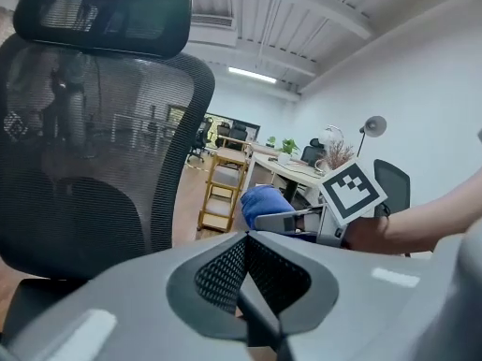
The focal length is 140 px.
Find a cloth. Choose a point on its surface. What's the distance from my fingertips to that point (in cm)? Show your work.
Where the fingertips would meet: at (253, 228), depth ≈ 11.0 cm
Cloth: at (266, 203), depth ≈ 23.9 cm
Forward = object depth - fingertip depth = 23.9 - 11.0 = 12.9 cm
Right of the fingertips ≈ 3.1 cm
Down from the fingertips ≈ 1.6 cm
Total distance = √(forward² + right² + down²) = √(12.9² + 3.1² + 1.6²) = 13.4 cm
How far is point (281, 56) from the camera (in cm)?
268.1
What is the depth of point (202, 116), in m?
0.277
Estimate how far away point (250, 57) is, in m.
3.144
